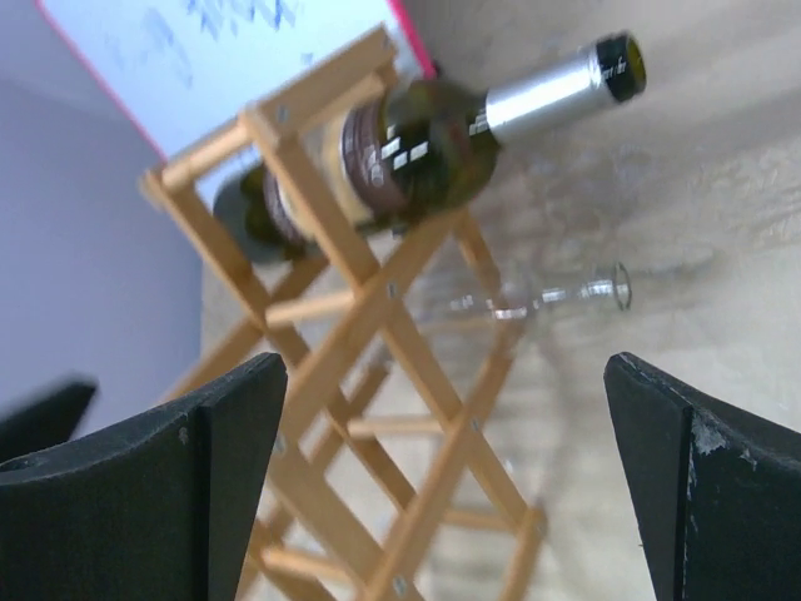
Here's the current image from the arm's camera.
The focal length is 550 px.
**If a box is put right beside the wine bottle at (406, 153) on its left-hand side in the picture, is it horizontally closer to the black cap at (618, 53) than the wine bottle at (406, 153) is?**
no

**Shifting my gaze from the black cap at (618, 53) to the wine bottle at (406, 153) in this shot, do my eyes move left or right?**
left

